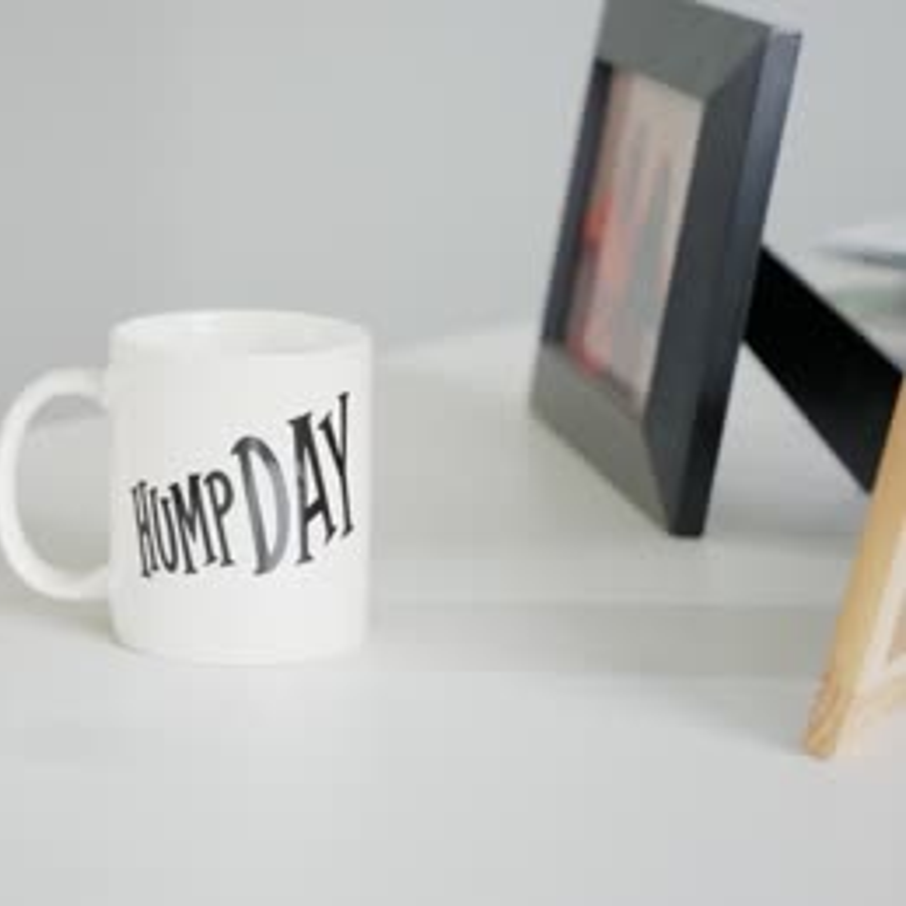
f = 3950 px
Which sits closer to the camera, the photo inside frame at <631, 232> or the white ceramic mug at <222, 484>, in this frame? Answer in JSON. -> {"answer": "white ceramic mug"}
Depth to the mug handle at <8, 487>, please. Report lengths in feet. Answer in JSON. -> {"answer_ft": 4.0}
